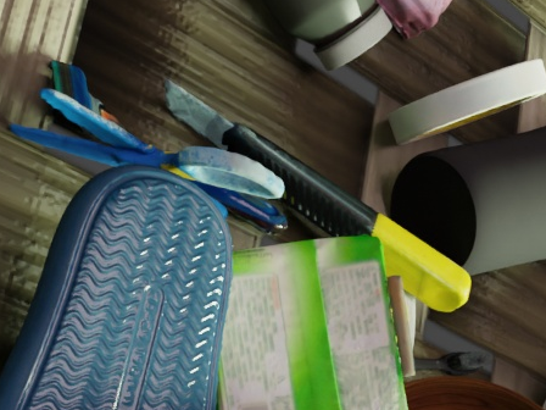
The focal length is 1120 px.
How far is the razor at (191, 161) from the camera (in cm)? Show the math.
Opposite edges: (41, 92), (284, 184)
Real size parallel to the image plane ≈ 12.6 cm
Size in pixels = √((284 - 41)² + (184 - 92)²) = 260 px
Distance = focal length · real size / size in pixels = 1120 · 12.6 / 260 = 54.3 cm
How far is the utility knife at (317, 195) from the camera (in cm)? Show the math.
Opposite edges: (166, 99), (468, 302)
Real size parallel to the image plane ≈ 18.9 cm
Size in pixels = √((468 - 166)² + (302 - 99)²) = 364 px
Distance = focal length · real size / size in pixels = 1120 · 18.9 / 364 = 58.2 cm
